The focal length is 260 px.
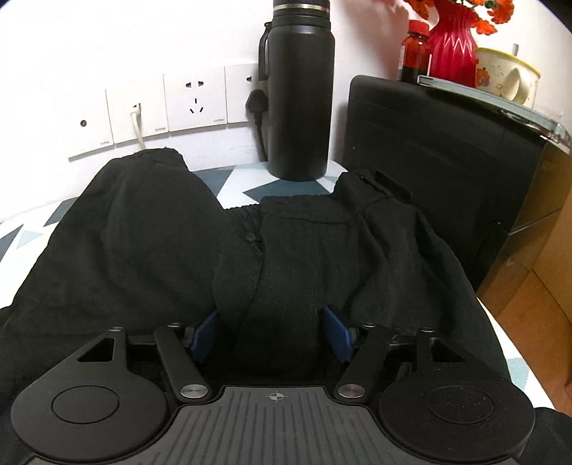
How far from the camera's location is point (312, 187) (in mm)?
335

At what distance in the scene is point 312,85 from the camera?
0.895 ft

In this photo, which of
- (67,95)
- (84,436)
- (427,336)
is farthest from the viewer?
(67,95)

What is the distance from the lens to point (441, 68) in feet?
0.813

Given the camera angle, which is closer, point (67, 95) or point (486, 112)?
point (486, 112)

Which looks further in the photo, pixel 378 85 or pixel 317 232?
pixel 378 85

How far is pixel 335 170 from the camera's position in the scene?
378mm

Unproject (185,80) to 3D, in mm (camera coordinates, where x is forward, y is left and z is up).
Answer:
(303, 123, 236)

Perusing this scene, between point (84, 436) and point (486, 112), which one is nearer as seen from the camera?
point (84, 436)

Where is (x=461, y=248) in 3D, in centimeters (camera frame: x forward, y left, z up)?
(23.1, -19.5, 0.3)

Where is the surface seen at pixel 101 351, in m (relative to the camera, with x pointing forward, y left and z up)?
(0.077, 0.062, -0.036)

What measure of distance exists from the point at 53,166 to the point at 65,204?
69 millimetres

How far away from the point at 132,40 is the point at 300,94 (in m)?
0.249

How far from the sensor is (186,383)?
0.061m

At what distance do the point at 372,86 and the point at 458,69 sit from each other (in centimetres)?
13.4

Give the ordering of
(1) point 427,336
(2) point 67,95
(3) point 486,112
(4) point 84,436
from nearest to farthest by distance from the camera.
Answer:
1. (4) point 84,436
2. (1) point 427,336
3. (3) point 486,112
4. (2) point 67,95

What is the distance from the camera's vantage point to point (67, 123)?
27.4 cm

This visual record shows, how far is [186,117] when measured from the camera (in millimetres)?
337

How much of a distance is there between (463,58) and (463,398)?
408 millimetres

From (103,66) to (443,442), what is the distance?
17.90 inches

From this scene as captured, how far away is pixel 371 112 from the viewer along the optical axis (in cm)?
31.7

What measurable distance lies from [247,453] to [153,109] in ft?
1.305

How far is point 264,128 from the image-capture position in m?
0.372
